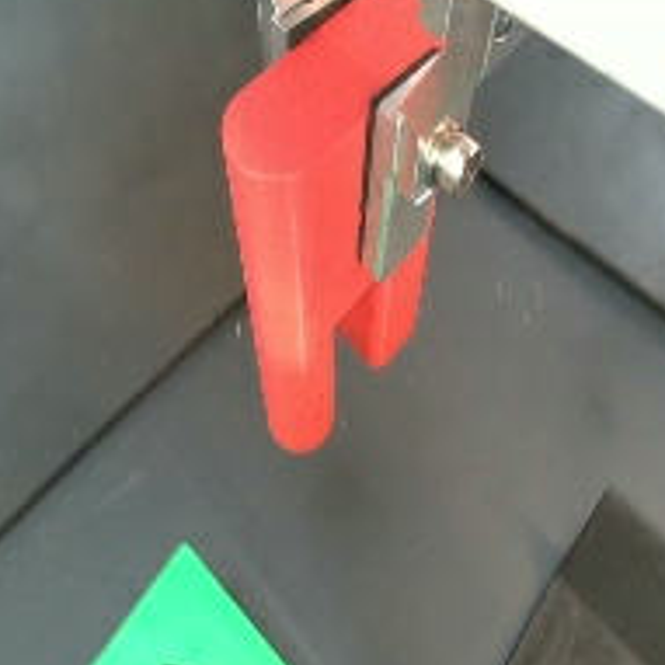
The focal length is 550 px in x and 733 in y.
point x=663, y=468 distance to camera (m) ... 0.297
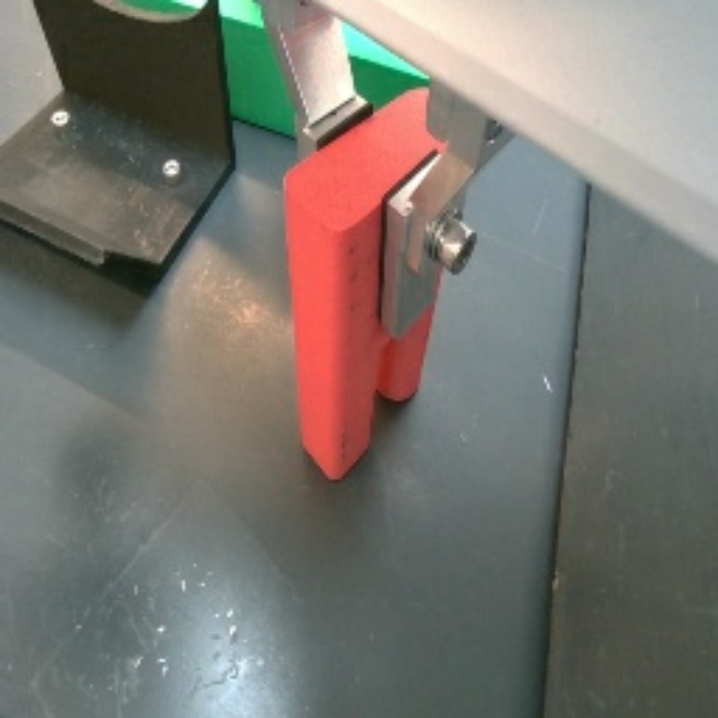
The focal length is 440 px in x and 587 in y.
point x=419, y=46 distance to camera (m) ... 0.078
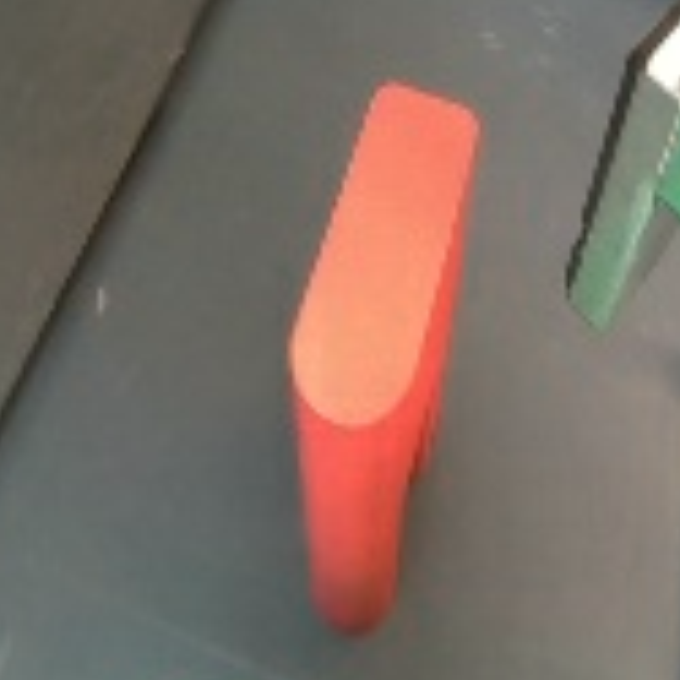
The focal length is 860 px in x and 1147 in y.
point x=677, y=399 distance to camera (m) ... 0.269
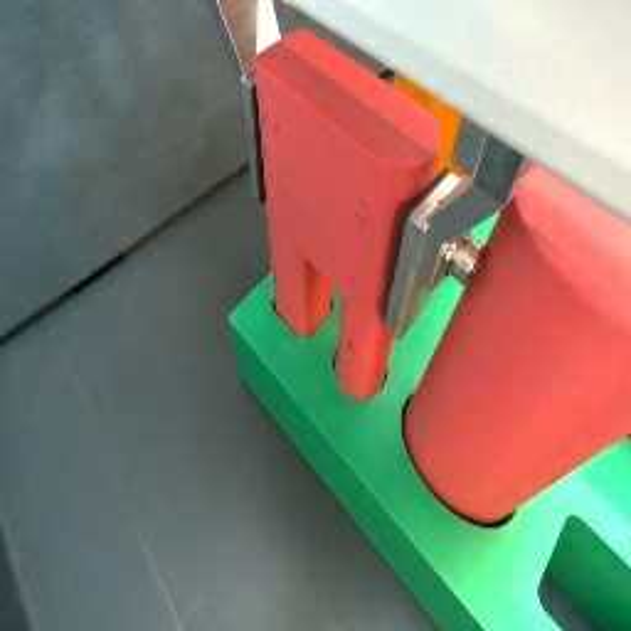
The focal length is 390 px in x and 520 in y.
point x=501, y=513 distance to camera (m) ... 0.153
